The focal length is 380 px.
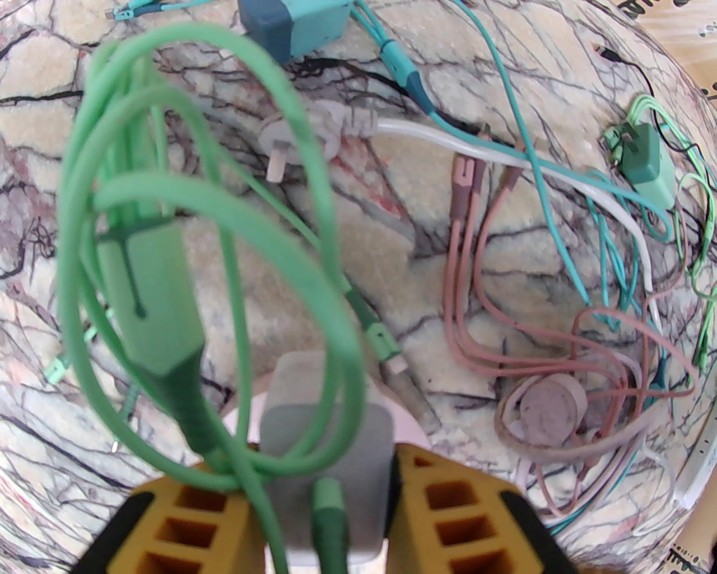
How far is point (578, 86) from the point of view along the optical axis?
176mm

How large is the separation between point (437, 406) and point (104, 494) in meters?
0.192

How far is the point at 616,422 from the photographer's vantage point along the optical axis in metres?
0.182

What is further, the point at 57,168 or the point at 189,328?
the point at 57,168

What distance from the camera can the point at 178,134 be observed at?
0.513ft

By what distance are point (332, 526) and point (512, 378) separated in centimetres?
14.6

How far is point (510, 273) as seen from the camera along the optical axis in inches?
6.75

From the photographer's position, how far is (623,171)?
0.172 m

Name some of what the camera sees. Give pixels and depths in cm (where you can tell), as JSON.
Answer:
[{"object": "grey plug", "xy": [299, 426], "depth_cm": 7.9}, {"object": "round pink puck", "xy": [552, 400], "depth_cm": 15.0}, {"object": "teal adapter", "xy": [290, 19], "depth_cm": 12.2}, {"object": "loose white plug", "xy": [296, 140]}, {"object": "green cable", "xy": [168, 314]}, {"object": "green adapter", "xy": [647, 160]}]

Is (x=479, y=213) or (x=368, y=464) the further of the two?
(x=479, y=213)

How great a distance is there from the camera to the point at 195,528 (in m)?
0.055

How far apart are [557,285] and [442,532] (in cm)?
16.3

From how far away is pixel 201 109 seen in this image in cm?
15.7

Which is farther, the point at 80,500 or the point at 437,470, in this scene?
the point at 80,500

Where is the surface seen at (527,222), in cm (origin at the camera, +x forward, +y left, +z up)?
(17.2, -10.4, 2.8)

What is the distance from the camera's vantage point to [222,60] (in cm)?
15.8

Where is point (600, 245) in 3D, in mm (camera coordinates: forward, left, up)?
(174, -161, 19)

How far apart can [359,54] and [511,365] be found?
177 millimetres
